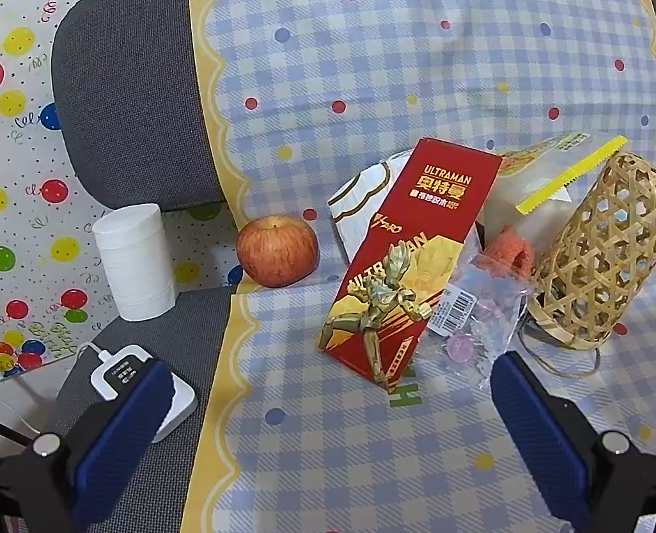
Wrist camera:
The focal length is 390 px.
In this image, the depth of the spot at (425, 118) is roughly 14 in.
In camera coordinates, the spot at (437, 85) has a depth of 14 in.
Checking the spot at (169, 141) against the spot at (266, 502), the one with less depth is the spot at (266, 502).
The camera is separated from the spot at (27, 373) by 22 in.
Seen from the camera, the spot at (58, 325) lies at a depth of 22 in.
